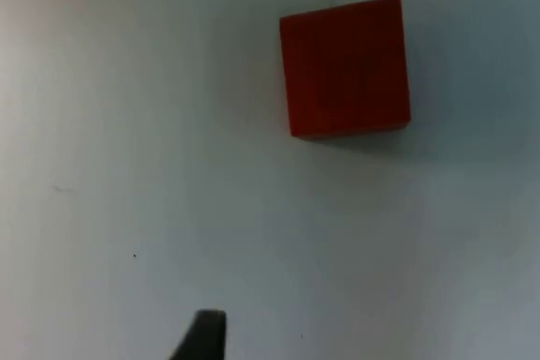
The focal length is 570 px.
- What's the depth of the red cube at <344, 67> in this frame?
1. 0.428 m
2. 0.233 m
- 2
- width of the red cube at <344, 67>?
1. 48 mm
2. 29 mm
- 1
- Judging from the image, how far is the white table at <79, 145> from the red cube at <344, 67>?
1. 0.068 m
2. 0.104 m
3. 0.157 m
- 3
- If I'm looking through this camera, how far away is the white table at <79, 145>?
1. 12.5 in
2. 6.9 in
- 1
